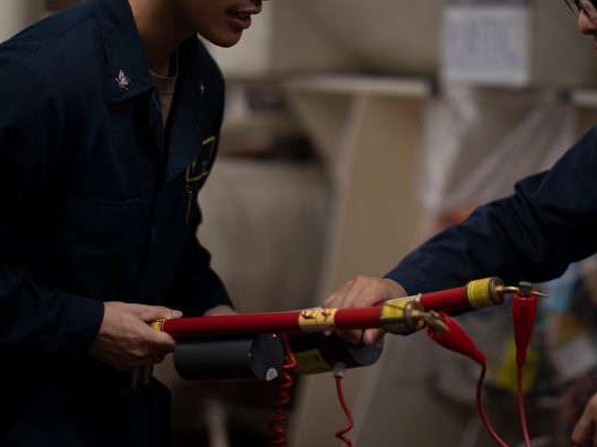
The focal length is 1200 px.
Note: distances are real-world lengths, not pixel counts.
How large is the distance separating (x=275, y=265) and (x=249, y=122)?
30.1 inches

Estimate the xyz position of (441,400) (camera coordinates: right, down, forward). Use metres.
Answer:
(0.48, 0.60, 4.02)

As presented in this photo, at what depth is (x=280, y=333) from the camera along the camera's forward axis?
66.0 inches

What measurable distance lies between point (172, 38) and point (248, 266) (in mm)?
2999

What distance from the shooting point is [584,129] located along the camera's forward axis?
12.4ft

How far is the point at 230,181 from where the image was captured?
16.3 ft

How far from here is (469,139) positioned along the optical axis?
4.00m

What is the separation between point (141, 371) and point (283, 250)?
3192mm

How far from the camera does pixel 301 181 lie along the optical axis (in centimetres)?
534

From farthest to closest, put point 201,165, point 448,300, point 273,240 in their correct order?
point 273,240 > point 201,165 > point 448,300

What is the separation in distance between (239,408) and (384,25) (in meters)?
1.65

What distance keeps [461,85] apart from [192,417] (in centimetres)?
181

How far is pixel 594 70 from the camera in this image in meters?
3.84

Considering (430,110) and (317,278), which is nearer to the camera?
(430,110)

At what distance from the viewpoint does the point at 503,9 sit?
12.2ft

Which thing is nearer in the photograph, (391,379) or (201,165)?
(201,165)

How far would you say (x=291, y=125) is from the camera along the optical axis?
18.5 feet

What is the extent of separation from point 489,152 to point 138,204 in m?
2.46

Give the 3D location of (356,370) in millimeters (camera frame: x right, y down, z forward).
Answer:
(217, 548, 4475)

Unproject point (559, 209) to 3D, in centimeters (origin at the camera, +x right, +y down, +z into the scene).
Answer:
(43, -2, 193)

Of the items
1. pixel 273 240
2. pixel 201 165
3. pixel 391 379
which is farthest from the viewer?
pixel 273 240

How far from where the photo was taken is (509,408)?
3.65 meters

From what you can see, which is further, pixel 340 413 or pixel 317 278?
pixel 317 278
